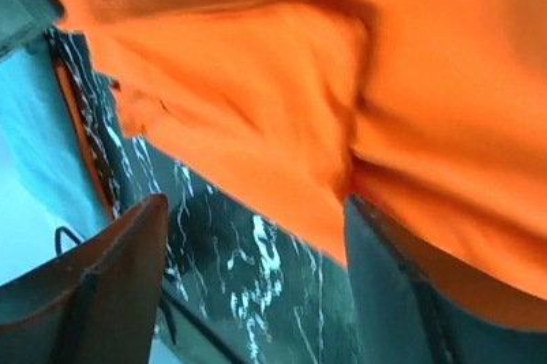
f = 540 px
> What is the projected distance from the fingertips to the orange cloth @ (490, 86) along the approach direction? Give it in inches. Roughly is fine.
2 in.
> Figure out whether the orange cloth @ (490, 86) lies left or right of the hand.
Right.
